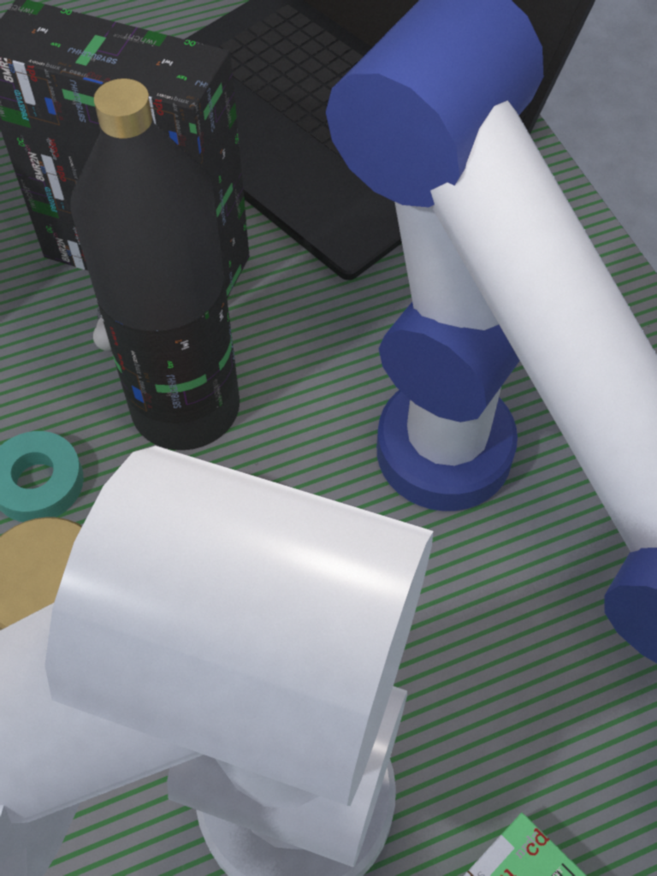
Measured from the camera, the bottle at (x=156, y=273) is 0.656 m away.
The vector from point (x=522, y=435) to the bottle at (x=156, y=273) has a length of 0.334 m.
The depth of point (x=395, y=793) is 0.702 m.
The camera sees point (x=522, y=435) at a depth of 0.844 m.
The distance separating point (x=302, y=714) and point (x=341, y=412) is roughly 0.542 m.
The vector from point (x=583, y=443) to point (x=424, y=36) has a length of 0.218 m.
